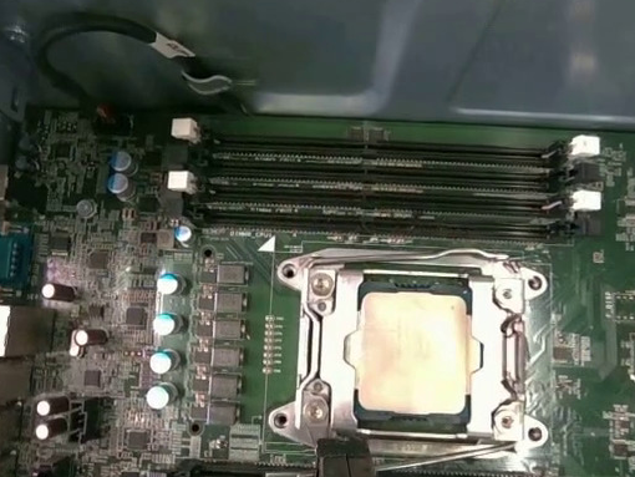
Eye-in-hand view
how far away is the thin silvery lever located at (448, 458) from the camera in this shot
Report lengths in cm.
17.5cm or so.
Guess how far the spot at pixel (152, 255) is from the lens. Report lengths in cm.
19.1cm from the camera.
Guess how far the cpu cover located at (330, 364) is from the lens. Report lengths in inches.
Approximately 7.0in.
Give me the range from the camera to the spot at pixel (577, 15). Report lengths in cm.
I'd say 13.5cm.
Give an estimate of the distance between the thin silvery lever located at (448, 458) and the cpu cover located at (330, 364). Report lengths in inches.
Looks like 2.2in.
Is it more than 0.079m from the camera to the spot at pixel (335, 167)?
yes
